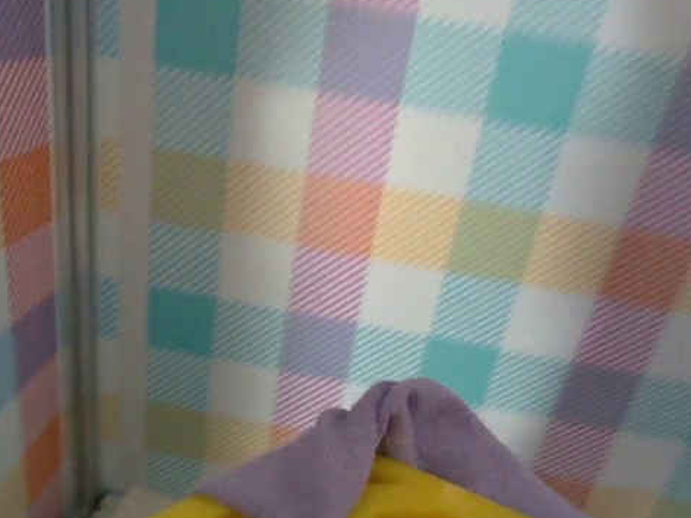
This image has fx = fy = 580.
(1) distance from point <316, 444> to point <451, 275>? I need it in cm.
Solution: approx. 59.0 centimeters
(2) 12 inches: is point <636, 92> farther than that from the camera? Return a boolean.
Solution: true
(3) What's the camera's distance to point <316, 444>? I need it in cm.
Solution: approx. 8.8 centimeters
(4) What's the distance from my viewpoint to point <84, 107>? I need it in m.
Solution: approx. 0.594 meters
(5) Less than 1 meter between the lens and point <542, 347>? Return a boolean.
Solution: true
